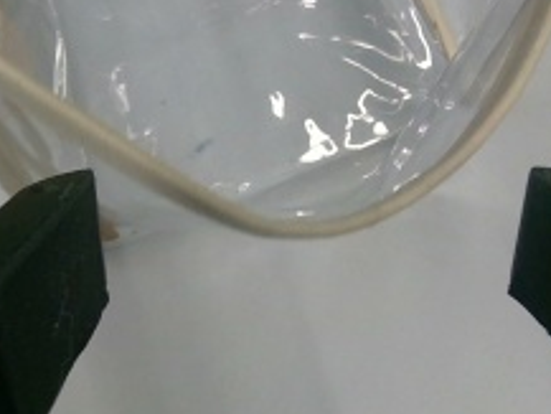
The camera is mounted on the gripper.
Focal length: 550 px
Question: Say the depth of the spot at (x=450, y=199). (in millimetres)
Answer: About 312 mm.

Question: What is the distance between the spot at (x=450, y=199) and the spot at (x=321, y=247), measured point to point, in millimetres?
Answer: About 78 mm.

Question: Is it more than 740 mm from the camera to the spot at (x=321, y=247)?
Answer: Nope.

Question: Calculate the distance from the spot at (x=74, y=13) to the spot at (x=100, y=394). (in millimetres)
Answer: About 227 mm.

